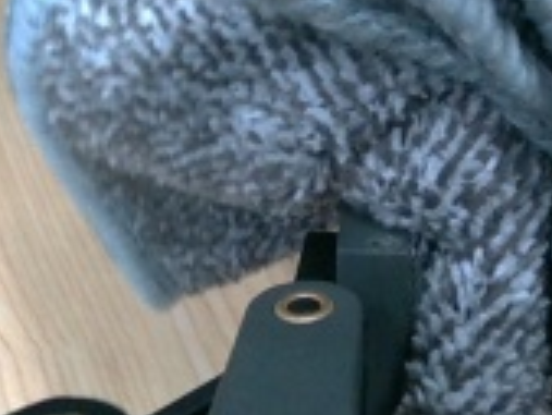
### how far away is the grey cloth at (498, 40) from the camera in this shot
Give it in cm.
7.2 cm

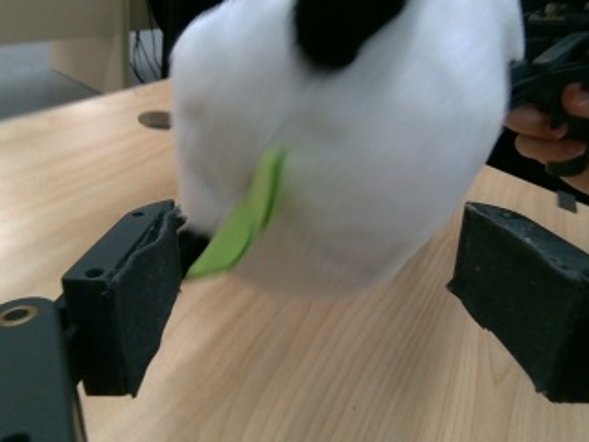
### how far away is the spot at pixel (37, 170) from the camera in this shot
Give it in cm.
32.6 cm

